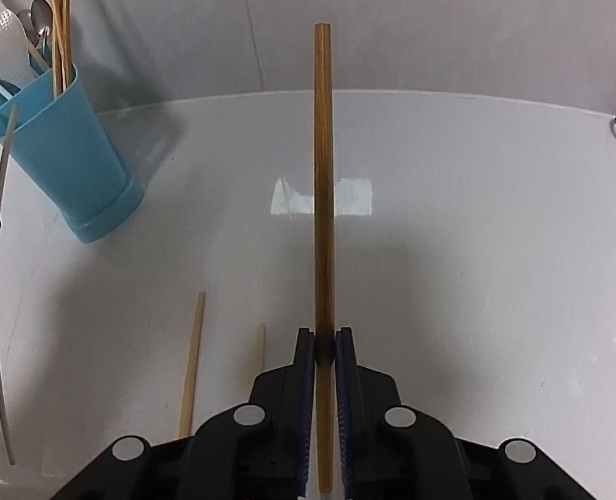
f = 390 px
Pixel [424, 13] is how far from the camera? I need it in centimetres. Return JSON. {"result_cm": 29.1}
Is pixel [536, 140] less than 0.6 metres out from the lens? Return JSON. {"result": true}
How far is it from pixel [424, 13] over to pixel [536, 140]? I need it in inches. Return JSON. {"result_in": 6.5}
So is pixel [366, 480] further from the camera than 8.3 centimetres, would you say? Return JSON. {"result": false}
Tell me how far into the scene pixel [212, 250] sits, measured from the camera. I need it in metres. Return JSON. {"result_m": 0.294}
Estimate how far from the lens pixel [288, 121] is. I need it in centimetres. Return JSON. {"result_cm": 36.3}
